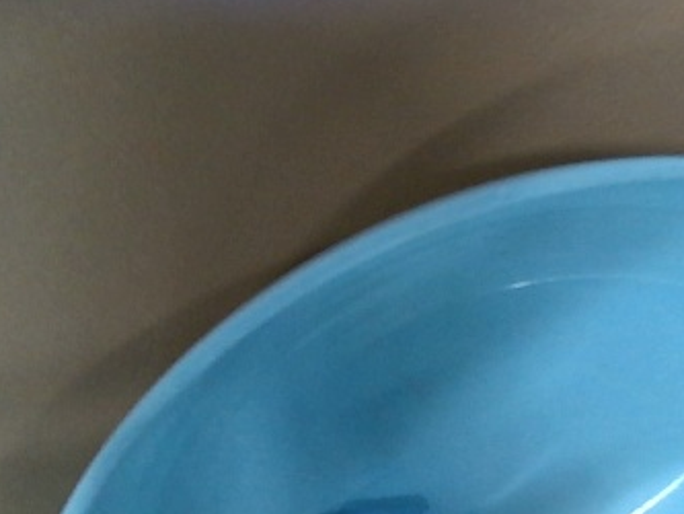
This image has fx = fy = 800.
> In this picture, how far from the camera is the point at <31, 128>? Give it in centimeters. No need to be exact.
12 cm
> what depth is the point at <664, 512> at
Give it in centimeters. No need to be exact.
16 cm
> At what distance from the camera does the point at <231, 58> appear? Give it in centimeters. No need to be exact.
12 cm
